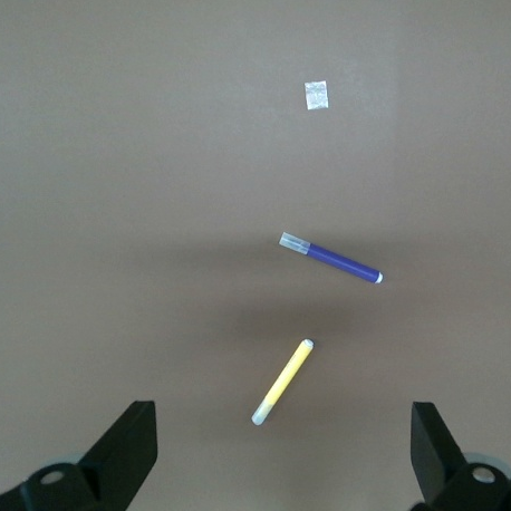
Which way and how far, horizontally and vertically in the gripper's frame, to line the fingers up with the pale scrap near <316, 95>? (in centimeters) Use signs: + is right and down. (1.5, -20.6)
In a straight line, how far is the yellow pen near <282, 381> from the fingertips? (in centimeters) 40.1
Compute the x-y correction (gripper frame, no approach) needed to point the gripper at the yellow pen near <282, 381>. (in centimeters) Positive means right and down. (-2.7, 14.0)
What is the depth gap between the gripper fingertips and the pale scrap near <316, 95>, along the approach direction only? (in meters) 0.346
